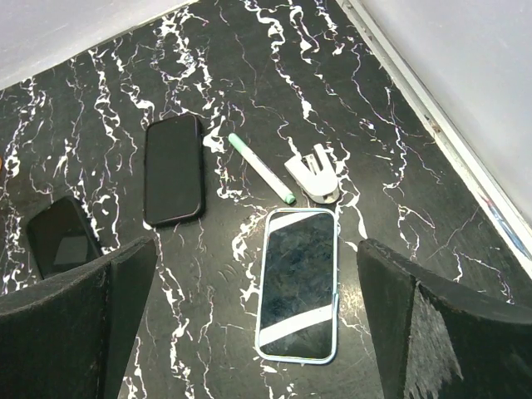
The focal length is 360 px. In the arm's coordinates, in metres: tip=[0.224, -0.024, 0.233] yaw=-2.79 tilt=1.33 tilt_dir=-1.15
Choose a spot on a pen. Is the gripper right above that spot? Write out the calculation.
Pen: pixel (249, 155)
Where the gripper would land: (318, 319)
Gap right in the picture ~ -0.070 m
Gap up in the picture ~ 0.190 m
Picture right, in the arm's axes = (cos(yaw), sin(yaw)) = (cos(-2.79), sin(-2.79)) = (-0.939, -0.344)
Picture up, in the arm's axes = (-sin(yaw), cos(yaw)) = (0.344, -0.939)
Move = gap right * picture right + gap up * picture up = -0.070 * (-0.939, -0.344) + 0.190 * (0.344, -0.939) = (0.131, -0.154) m
New position = tip + move = (0.224, -0.024) + (0.131, -0.154) = (0.355, -0.178) m
Length of the move = sqrt(0.131**2 + (-0.154)**2) = 0.202 m
Lined up (within 0.02 m)? 0.202 >= 0.02, so no
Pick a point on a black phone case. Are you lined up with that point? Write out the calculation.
Black phone case: pixel (173, 189)
Where the gripper would land: (318, 319)
Gap right in the picture ~ -0.165 m
Gap up in the picture ~ 0.156 m
Picture right, in the arm's axes = (cos(yaw), sin(yaw)) = (cos(-2.79), sin(-2.79)) = (-0.939, -0.344)
Picture up, in the arm's axes = (-sin(yaw), cos(yaw)) = (0.344, -0.939)
Move = gap right * picture right + gap up * picture up = -0.165 * (-0.939, -0.344) + 0.156 * (0.344, -0.939) = (0.209, -0.090) m
New position = tip + move = (0.224, -0.024) + (0.209, -0.090) = (0.433, -0.114) m
Length of the move = sqrt(0.209**2 + (-0.090)**2) = 0.228 m
Lined up (within 0.02 m)? 0.228 >= 0.02, so no
